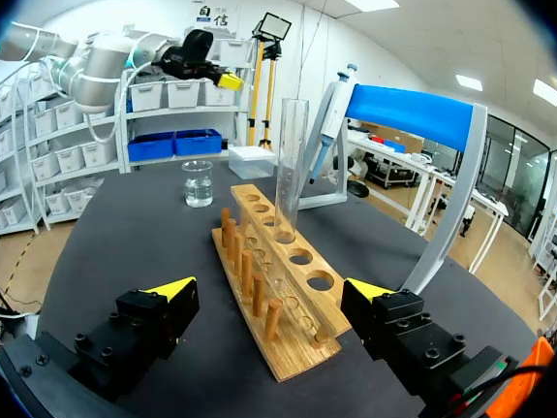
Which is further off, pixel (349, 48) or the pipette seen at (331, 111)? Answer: pixel (349, 48)
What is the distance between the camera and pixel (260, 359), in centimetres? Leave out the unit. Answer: 15.6
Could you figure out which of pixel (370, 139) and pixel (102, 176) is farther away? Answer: pixel (370, 139)
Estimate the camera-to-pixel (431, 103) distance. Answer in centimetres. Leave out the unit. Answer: 18.6
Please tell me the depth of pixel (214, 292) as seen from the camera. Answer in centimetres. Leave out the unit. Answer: 22.4
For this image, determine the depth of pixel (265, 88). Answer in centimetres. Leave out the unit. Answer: 214.4
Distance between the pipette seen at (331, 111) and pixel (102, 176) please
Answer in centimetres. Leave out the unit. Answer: 226.2
